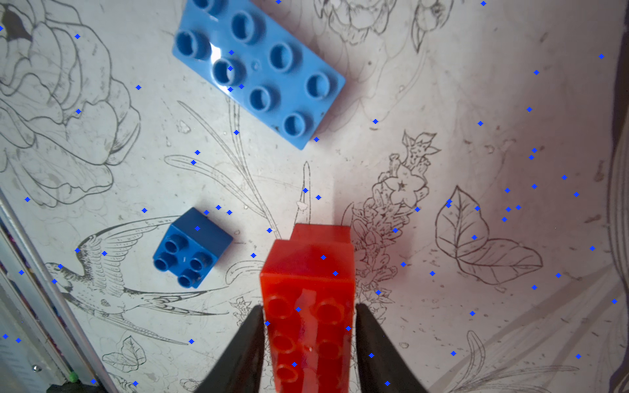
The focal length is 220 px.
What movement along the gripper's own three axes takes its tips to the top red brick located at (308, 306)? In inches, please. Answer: Roughly 0.0 inches to the left, 0.8 inches up and 0.4 inches back.
